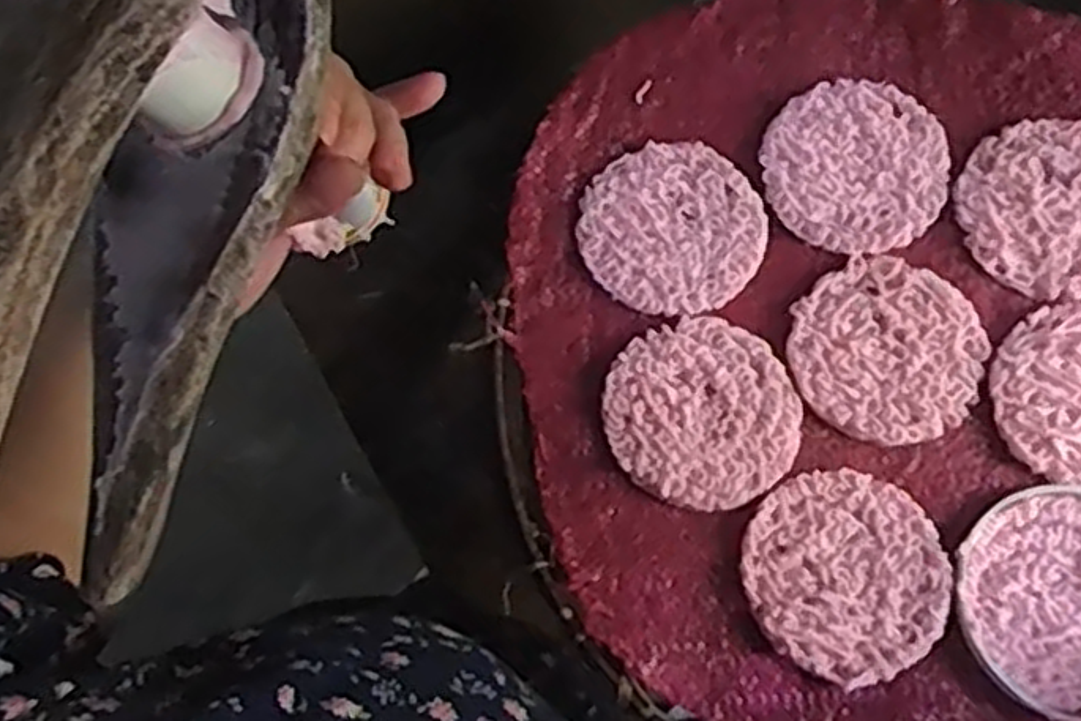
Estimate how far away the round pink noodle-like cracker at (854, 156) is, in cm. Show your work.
Edges: (758, 161), (950, 161)
True size ≈ 8.6 cm
Apparent size = 950 − 758 = 192 px
Focal length ≈ 1010 px
Depth = focal length × true size ÷ apparent size = 1010 × 8.6 ÷ 192 = 45.2 cm
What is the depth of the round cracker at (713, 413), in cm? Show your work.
Edges: (600, 413), (802, 413)
True size ≈ 8.4 cm
Apparent size = 802 − 600 = 202 px
Depth = focal length × true size ÷ apparent size = 1010 × 8.4 ÷ 202 = 42.0 cm
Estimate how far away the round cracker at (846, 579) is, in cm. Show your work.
Edges: (846, 468), (846, 691)
True size ≈ 8.9 cm
Apparent size = 691 − 468 = 223 px
Depth = focal length × true size ÷ apparent size = 1010 × 8.9 ÷ 223 = 40.3 cm
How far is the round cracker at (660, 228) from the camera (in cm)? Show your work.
Edges: (574, 228), (769, 228)
True size ≈ 8.5 cm
Apparent size = 769 − 574 = 195 px
Depth = focal length × true size ÷ apparent size = 1010 × 8.5 ÷ 195 = 44.0 cm
